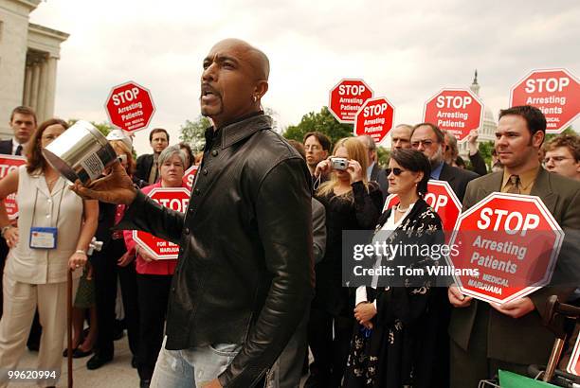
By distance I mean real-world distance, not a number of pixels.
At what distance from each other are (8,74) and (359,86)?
107ft

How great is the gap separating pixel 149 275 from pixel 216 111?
2.81 m

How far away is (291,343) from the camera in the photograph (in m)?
3.55

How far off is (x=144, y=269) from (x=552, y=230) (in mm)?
3158

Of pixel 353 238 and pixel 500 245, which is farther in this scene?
pixel 353 238

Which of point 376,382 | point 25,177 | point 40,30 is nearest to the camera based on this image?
point 376,382

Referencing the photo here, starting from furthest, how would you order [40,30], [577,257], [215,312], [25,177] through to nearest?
1. [40,30]
2. [25,177]
3. [577,257]
4. [215,312]

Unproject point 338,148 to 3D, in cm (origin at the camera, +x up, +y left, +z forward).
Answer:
(43, -45, 426)

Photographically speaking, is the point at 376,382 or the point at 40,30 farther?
the point at 40,30

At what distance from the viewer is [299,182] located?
152cm

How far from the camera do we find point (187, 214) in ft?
5.63

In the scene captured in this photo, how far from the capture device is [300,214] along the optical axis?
149 centimetres

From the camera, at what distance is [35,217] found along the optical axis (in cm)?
361

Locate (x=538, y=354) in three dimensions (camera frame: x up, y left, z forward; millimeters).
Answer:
(-899, -1392, 2562)

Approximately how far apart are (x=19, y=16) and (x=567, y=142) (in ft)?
130

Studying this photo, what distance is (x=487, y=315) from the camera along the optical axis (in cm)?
278

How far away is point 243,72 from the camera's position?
5.25ft

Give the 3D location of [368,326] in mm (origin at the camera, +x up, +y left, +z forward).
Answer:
(-953, -563, 3301)

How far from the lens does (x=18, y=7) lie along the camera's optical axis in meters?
34.0

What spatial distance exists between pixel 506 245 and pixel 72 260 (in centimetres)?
306

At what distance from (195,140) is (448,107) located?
31.5 metres

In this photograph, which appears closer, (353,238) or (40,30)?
(353,238)

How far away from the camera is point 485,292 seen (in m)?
2.56
